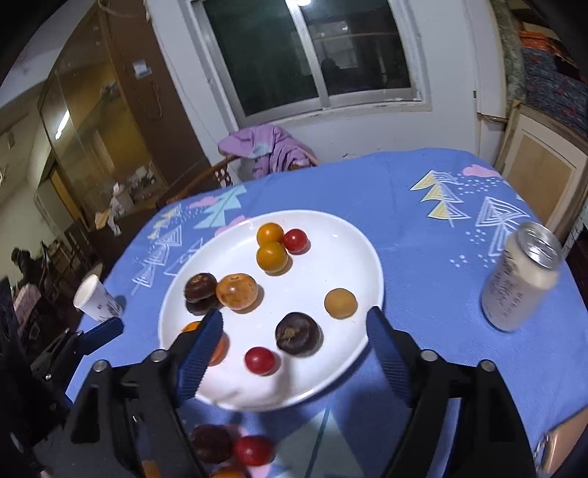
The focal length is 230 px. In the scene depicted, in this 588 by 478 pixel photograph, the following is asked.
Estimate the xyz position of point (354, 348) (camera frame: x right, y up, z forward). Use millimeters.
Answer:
(45, -74, 156)

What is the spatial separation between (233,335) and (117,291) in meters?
0.350

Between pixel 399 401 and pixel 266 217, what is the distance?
0.281 m

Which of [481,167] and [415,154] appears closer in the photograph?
[481,167]

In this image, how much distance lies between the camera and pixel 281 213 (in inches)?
12.53

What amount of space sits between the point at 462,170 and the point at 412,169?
0.333 feet

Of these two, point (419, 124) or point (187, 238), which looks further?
point (419, 124)

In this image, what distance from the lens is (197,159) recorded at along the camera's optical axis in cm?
123.8

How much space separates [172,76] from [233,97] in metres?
0.442

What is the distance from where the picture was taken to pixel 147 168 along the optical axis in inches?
49.71

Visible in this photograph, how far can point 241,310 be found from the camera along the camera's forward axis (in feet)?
0.811

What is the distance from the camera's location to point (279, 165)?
0.925m

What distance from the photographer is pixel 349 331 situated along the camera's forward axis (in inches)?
7.37

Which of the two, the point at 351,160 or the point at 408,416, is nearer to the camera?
the point at 408,416

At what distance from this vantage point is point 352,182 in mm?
380

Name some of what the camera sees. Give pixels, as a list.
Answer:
- stray cherry tomato (253, 450)

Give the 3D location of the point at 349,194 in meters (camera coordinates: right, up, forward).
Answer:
(0.090, 0.094, 0.360)

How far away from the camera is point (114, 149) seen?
99.4 centimetres
